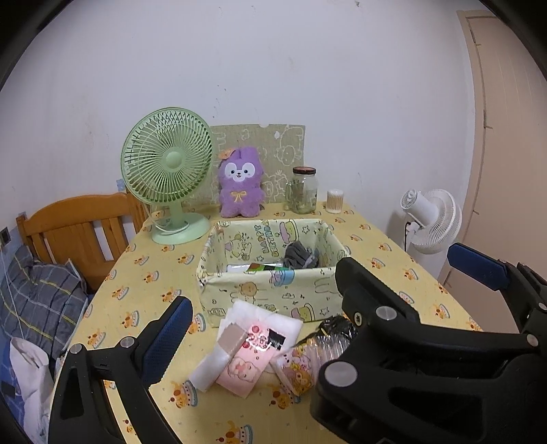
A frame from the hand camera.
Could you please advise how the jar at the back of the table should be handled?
Grip it gently but securely around its body, as it looks like glass and could break if dropped.
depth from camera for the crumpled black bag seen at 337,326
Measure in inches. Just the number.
9.6
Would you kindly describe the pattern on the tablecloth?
It is yellow with small, colourful cartoon-like figures scattered across it.
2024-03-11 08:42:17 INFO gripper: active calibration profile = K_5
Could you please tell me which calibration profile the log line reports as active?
K_5
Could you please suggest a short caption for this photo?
Table with fan, plush and storage bin
